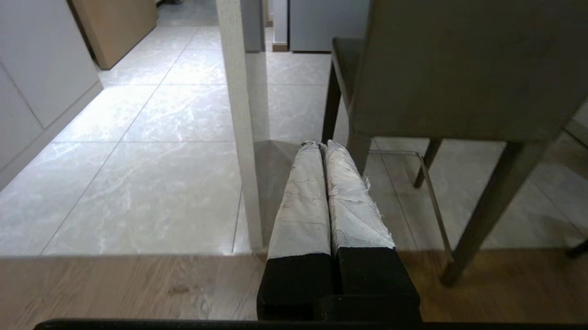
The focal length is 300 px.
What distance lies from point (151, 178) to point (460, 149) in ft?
4.463

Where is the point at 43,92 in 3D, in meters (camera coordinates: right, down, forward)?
(-1.123, -0.341, 1.316)

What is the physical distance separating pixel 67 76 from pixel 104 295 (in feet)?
3.898

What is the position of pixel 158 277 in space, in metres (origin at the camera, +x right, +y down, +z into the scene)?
(-0.401, 0.323, 0.874)

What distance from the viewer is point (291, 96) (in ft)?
5.670

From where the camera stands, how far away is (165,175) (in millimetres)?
1201

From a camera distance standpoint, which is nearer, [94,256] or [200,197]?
[94,256]

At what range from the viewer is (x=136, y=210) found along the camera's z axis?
3.478ft

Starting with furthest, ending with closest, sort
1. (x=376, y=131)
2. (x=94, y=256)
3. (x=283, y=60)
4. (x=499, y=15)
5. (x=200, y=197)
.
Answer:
1. (x=283, y=60)
2. (x=200, y=197)
3. (x=94, y=256)
4. (x=376, y=131)
5. (x=499, y=15)

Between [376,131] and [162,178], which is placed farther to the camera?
[162,178]

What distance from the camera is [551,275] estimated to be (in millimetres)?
905

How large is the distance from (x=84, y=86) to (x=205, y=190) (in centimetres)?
104.2

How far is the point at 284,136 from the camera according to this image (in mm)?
1428

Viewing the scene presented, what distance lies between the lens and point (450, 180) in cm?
121.2

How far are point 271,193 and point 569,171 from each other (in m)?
1.280

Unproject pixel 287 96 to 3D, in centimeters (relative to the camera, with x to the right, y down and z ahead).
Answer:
(-3.9, -41.6, 171.8)

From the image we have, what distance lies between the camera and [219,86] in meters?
1.803

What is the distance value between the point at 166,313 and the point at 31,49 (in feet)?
4.219

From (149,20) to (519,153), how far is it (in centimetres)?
287.4

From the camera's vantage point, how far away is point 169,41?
7.794 feet

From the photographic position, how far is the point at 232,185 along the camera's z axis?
117.0cm

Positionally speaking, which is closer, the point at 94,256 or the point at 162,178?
the point at 94,256

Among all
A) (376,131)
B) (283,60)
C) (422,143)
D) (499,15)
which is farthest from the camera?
(283,60)
